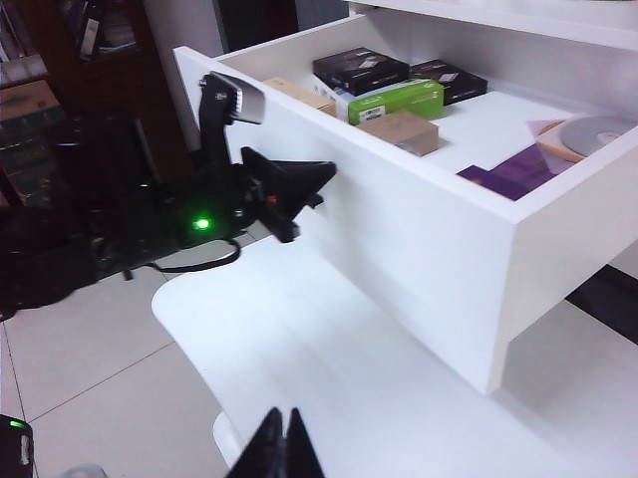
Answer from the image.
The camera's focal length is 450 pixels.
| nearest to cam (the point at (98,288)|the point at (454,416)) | point at (454,416) |
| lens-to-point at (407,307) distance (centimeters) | 43.8 |
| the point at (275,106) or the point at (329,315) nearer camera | point at (275,106) |
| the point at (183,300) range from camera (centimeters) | 68.5 |
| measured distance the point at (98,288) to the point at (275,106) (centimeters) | 184.0 |
